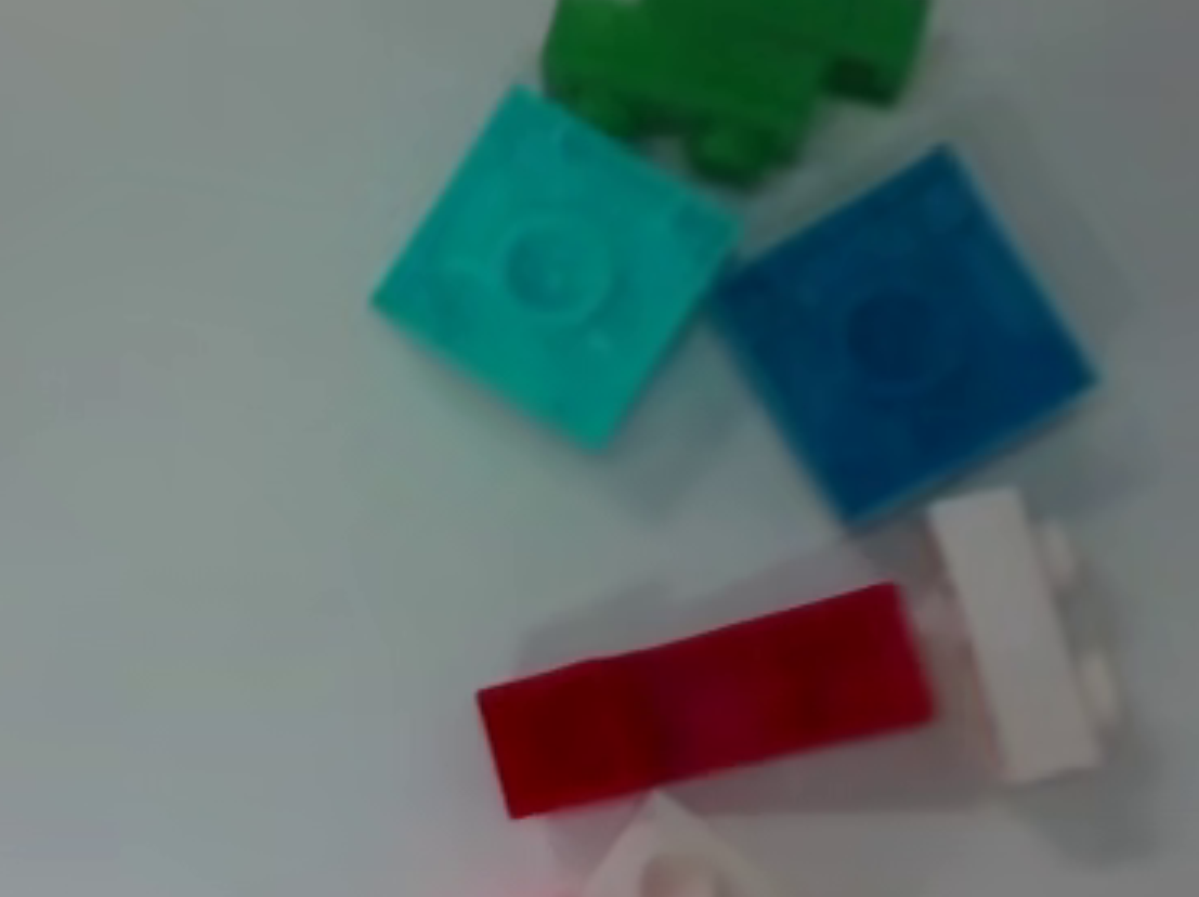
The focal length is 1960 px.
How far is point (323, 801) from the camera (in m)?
0.232
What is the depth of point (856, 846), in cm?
22.5
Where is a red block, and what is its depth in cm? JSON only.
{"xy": [823, 674], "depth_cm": 21.8}
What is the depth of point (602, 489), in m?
0.233
